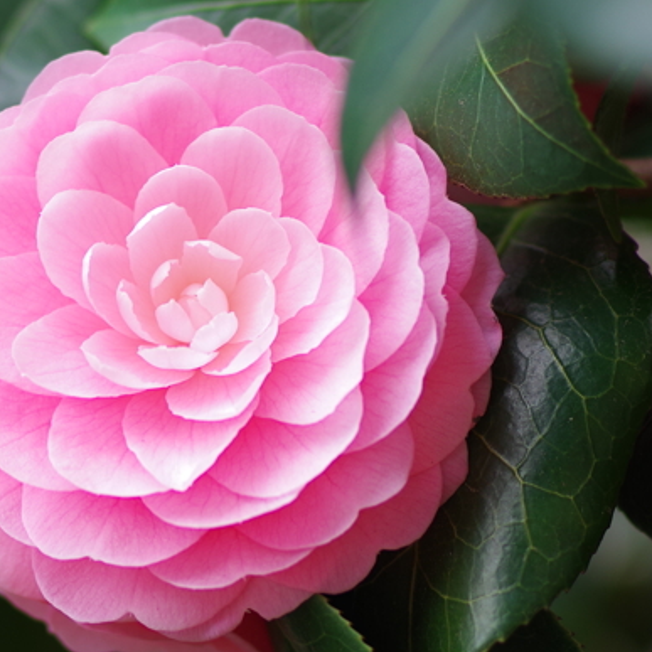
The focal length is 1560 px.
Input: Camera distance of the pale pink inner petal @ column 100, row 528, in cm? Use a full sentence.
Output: Relative to the camera, the pale pink inner petal @ column 100, row 528 sits at a depth of 19.9 cm.
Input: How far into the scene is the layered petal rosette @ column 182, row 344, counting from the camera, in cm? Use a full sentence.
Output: The depth of the layered petal rosette @ column 182, row 344 is 20.7 cm.
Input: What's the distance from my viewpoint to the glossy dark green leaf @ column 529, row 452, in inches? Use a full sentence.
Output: The z-distance from the camera to the glossy dark green leaf @ column 529, row 452 is 7.8 in.
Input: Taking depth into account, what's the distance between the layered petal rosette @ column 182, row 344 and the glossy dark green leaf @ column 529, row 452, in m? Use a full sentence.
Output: The distance from the layered petal rosette @ column 182, row 344 to the glossy dark green leaf @ column 529, row 452 is 0.047 m.
